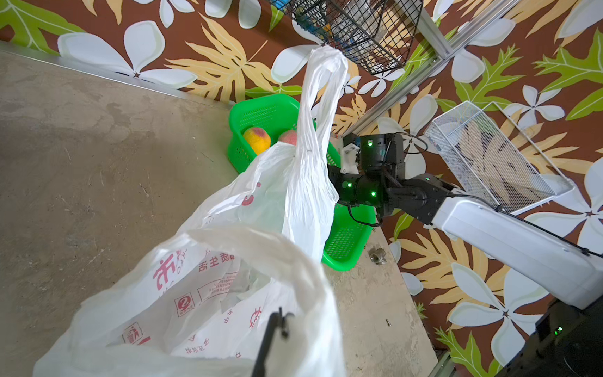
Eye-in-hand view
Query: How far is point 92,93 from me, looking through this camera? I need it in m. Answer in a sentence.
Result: The distance between the lens and point 92,93 is 0.38 metres.
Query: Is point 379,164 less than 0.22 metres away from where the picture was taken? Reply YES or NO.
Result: NO.
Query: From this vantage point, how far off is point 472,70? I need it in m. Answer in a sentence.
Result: In this image, the depth of point 472,70 is roughly 0.72 metres.
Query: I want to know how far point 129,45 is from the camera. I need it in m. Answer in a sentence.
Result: The distance from the camera to point 129,45 is 0.42 metres.
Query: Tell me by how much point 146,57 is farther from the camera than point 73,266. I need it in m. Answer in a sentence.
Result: Measured from the camera, point 146,57 sits behind point 73,266 by 0.18 metres.
